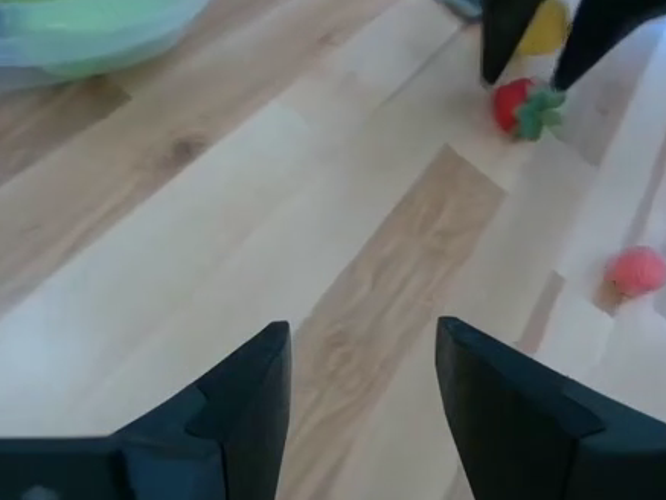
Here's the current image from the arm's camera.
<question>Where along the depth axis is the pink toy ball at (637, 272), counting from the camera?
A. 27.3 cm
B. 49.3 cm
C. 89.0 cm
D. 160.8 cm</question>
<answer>A.</answer>
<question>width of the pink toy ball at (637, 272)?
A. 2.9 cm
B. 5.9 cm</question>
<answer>A.</answer>
